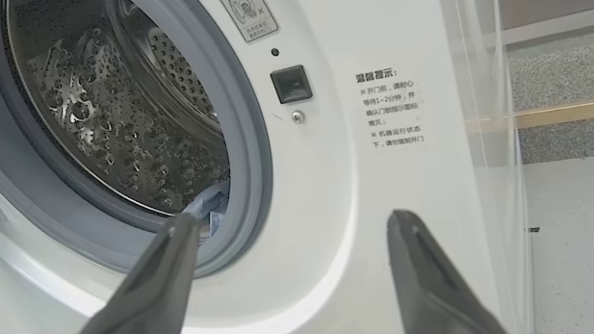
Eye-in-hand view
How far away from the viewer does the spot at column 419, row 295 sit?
Roughly 8.2 cm from the viewpoint.
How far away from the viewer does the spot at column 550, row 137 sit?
Roughly 89.9 cm from the viewpoint.
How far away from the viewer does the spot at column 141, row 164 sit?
Roughly 60.9 cm from the viewpoint.
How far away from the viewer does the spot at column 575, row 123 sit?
Roughly 87.5 cm from the viewpoint.
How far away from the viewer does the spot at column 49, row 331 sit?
Roughly 60.6 cm from the viewpoint.
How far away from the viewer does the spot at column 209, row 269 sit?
Roughly 44.3 cm from the viewpoint.
